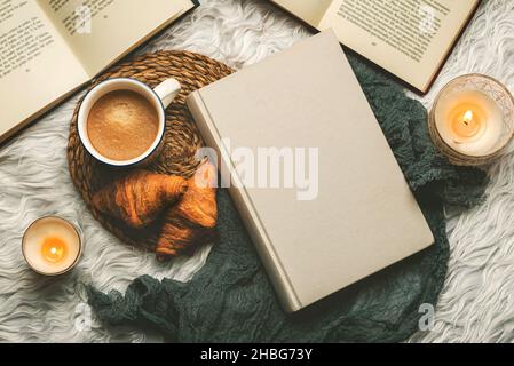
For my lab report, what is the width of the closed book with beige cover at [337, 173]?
16.9 centimeters.
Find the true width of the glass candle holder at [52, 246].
6.3 centimeters.
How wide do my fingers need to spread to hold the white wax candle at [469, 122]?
8.1 centimeters.
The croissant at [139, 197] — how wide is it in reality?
5.5 centimeters.
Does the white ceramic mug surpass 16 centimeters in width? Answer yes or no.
No.
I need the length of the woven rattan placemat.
20.2 centimeters.
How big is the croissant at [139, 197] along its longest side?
9.6 centimeters.
